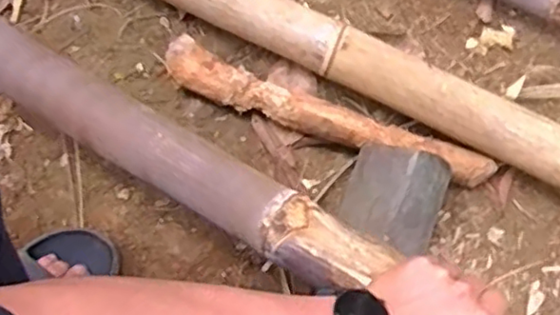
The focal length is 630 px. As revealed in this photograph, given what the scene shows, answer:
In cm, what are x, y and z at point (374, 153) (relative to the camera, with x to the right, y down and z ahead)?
(9.8, -0.4, 65.7)

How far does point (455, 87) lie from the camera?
68.4 cm

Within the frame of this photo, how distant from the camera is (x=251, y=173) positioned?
22.43 inches

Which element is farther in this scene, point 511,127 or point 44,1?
point 44,1

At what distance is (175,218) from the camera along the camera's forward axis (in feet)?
2.35

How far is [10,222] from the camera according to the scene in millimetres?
718

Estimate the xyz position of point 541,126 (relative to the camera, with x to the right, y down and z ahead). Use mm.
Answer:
(282, -34, 676)

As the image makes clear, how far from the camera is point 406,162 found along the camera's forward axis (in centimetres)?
63.4

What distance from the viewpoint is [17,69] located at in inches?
24.55

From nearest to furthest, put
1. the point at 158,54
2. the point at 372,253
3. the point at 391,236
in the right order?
the point at 372,253 → the point at 391,236 → the point at 158,54

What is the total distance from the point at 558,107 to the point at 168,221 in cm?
48.2

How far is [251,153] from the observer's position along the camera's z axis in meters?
0.73

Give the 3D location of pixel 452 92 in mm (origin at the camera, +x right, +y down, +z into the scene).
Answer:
(187, -70, 682)

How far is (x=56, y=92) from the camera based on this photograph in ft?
2.02

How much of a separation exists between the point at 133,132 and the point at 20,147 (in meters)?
0.22

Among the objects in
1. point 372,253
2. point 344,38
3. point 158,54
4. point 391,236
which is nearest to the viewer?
point 372,253

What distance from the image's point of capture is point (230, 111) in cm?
73.6

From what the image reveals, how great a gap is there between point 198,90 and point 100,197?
0.539ft

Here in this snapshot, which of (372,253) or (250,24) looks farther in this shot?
(250,24)

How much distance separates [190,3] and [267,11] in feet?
0.30

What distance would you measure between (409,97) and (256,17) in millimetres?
191

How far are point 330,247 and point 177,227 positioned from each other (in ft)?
0.81

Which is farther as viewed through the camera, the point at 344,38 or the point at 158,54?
the point at 158,54
